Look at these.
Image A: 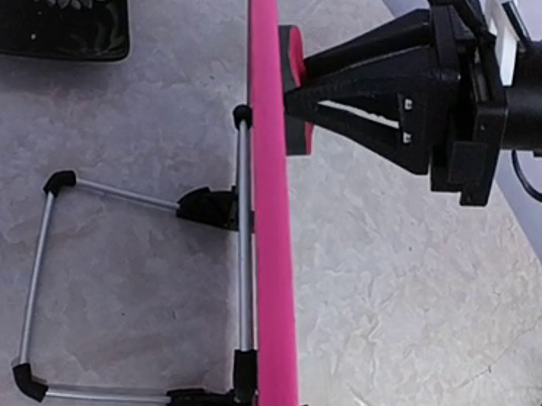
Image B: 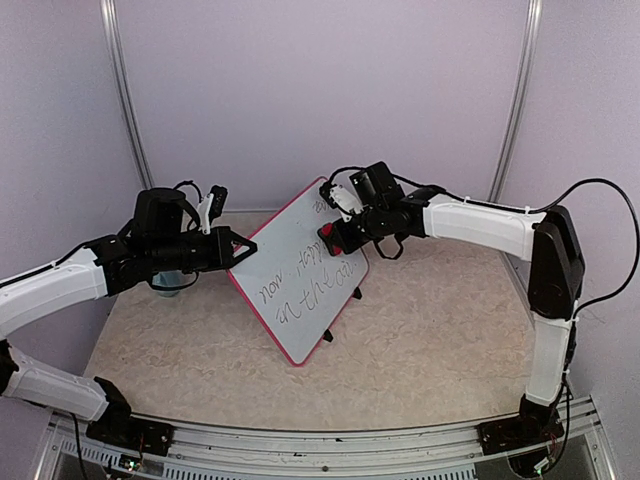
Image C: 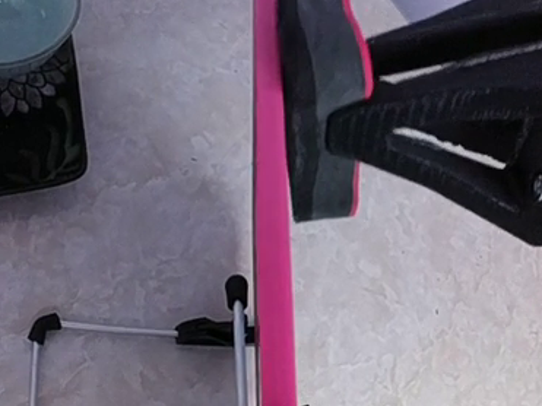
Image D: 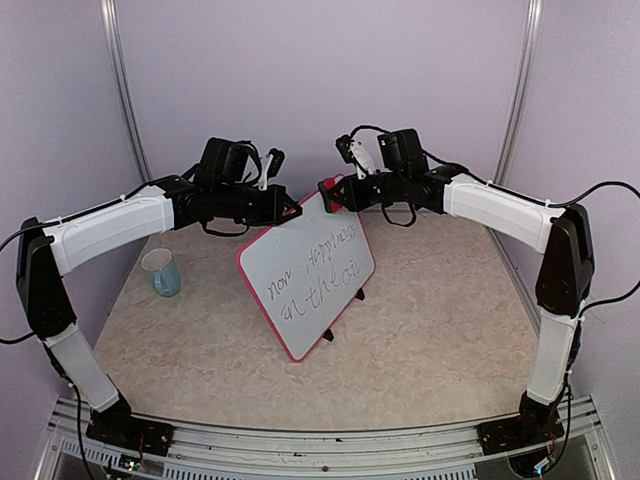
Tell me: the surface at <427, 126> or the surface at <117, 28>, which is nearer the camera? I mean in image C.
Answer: the surface at <427, 126>
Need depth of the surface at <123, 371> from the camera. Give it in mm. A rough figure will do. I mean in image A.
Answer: 314 mm
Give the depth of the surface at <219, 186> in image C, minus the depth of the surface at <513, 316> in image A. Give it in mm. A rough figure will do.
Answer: -165 mm
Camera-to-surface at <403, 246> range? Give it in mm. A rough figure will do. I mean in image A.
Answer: 524 mm
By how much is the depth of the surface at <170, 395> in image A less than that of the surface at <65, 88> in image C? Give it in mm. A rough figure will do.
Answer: 52 mm
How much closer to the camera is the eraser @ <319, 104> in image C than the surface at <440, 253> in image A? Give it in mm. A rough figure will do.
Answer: 432 mm
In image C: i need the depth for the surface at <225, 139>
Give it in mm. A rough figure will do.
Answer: 444 mm
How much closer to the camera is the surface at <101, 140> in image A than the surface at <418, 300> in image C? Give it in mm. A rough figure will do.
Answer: 86 mm
